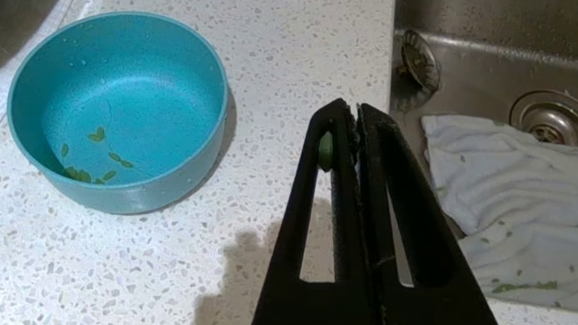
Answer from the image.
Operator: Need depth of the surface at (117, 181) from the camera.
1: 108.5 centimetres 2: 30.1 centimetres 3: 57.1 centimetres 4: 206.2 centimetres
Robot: 2: 30.1 centimetres
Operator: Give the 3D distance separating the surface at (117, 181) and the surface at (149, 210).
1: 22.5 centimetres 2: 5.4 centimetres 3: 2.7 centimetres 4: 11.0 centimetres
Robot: 3: 2.7 centimetres
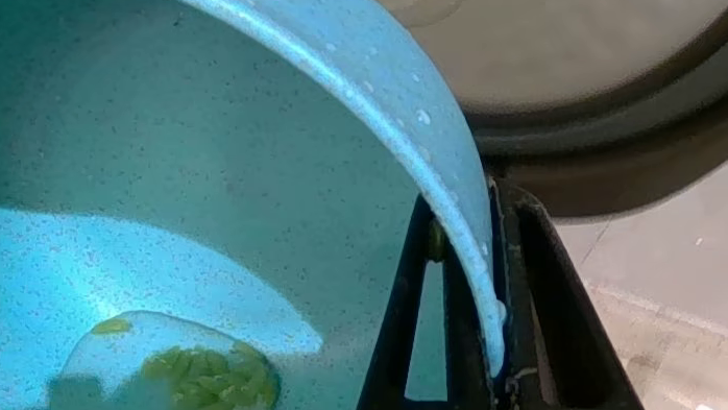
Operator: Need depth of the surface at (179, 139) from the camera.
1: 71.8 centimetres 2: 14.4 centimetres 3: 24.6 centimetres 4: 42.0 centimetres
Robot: 2: 14.4 centimetres
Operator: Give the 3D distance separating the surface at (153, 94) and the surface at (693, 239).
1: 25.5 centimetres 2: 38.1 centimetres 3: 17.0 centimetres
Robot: 2: 38.1 centimetres
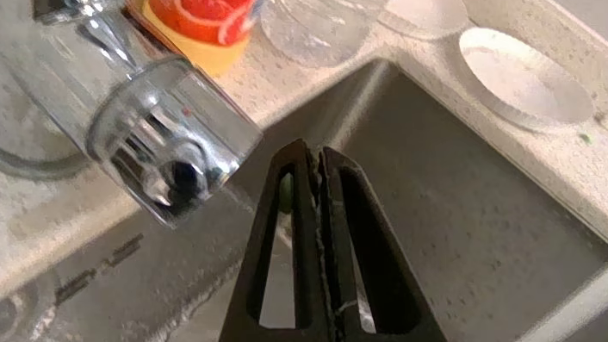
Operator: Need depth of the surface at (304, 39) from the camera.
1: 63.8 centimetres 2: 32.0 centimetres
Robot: 2: 32.0 centimetres
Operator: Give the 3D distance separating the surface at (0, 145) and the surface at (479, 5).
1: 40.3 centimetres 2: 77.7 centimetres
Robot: 1: 40.3 centimetres
